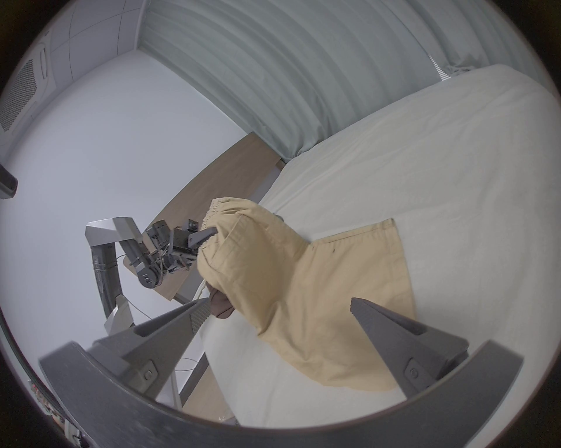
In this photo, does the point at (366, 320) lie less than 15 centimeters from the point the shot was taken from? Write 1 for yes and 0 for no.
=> 1
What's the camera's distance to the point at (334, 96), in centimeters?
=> 81.9
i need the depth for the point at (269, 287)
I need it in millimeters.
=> 295
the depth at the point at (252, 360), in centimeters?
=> 25.2
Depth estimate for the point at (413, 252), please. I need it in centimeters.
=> 18.4
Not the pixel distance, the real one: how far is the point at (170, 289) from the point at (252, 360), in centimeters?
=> 80.8
